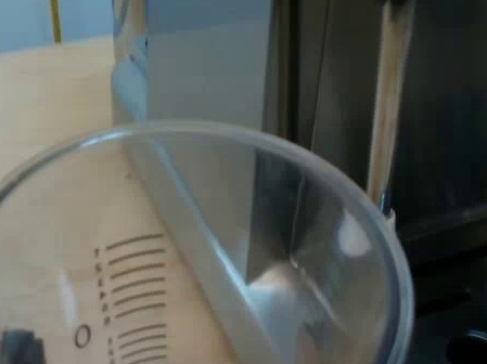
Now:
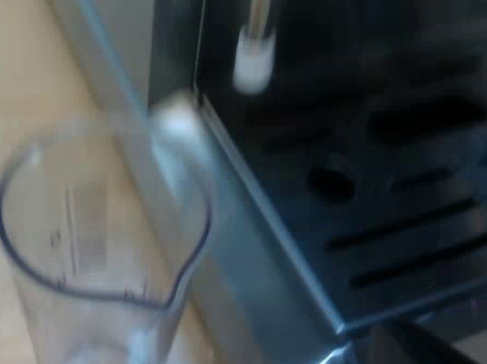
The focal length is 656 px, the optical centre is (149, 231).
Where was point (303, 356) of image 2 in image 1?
out of view
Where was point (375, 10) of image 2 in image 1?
out of view
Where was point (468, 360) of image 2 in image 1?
on the gripper
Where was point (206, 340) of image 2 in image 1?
out of view
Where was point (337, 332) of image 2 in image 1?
out of view
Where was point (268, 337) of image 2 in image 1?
out of view
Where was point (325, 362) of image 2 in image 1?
out of view
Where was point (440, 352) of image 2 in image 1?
on the gripper
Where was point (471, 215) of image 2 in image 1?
out of view
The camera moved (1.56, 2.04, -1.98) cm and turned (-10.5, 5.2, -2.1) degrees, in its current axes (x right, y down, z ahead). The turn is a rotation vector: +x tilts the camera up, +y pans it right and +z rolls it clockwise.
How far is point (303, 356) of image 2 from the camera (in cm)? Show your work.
In image 1: out of view, so can't triangulate
Depth ≈ 20.5 cm
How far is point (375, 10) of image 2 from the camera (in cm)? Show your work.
In image 1: out of view, so can't triangulate
Depth ≈ 26.5 cm
